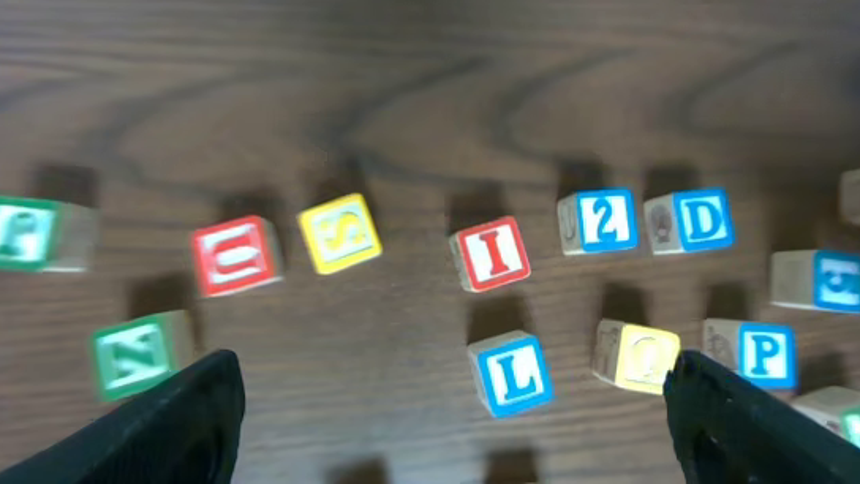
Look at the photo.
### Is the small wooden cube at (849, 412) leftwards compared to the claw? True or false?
false

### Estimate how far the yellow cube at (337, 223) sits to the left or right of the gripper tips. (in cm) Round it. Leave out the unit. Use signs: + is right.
-5

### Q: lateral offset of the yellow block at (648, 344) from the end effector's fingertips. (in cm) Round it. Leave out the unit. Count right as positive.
10

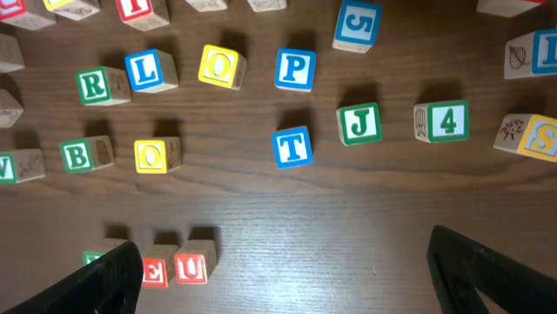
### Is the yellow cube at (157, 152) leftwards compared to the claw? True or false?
true

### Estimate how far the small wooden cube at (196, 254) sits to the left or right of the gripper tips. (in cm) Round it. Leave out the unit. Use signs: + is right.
-8

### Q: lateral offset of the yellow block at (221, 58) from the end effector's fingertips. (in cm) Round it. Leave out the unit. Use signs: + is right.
-5

